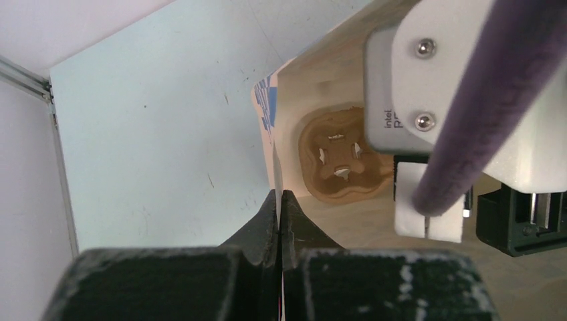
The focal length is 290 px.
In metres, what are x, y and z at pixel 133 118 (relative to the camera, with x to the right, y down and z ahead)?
(-0.272, -0.078, 0.512)

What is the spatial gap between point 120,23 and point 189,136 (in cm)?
30.6

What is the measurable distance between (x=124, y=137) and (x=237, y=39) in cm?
26.6

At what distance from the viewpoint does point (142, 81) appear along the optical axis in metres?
0.532

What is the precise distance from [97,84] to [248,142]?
0.342 m

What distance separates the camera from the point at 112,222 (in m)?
0.461

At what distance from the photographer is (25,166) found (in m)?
0.507

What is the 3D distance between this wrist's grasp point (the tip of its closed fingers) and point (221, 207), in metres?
0.302

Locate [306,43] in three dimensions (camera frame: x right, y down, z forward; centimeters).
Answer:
(3.6, -19.9, 48.5)

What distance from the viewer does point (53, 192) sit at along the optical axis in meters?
0.532

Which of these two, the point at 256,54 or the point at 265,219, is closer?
the point at 265,219

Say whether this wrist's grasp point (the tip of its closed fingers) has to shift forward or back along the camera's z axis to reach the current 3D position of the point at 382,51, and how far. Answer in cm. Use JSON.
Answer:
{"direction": "back", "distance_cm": 6.0}

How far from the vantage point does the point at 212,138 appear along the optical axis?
469 mm

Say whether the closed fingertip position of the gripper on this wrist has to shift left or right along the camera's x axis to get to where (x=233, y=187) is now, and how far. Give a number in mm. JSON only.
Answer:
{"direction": "left", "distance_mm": 77}

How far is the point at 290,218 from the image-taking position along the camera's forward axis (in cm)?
10.2

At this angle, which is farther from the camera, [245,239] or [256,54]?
[256,54]

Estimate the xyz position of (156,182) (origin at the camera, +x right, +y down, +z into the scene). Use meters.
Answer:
(-0.209, 0.035, 0.466)

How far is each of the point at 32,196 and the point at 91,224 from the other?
128mm

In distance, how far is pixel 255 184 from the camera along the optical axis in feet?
1.417

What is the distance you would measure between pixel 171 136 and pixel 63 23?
1.016ft

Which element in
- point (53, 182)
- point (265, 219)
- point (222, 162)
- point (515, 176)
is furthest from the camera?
point (53, 182)

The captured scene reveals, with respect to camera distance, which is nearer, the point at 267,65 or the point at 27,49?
the point at 267,65

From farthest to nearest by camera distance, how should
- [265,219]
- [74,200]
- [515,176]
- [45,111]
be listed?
[45,111], [74,200], [265,219], [515,176]

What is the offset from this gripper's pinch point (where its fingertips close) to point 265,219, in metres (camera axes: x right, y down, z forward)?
(-0.005, 0.003, -0.048)

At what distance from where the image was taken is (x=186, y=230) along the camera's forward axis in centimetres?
43.2

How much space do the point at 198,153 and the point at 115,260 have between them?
450mm

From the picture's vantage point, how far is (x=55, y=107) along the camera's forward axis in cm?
55.8
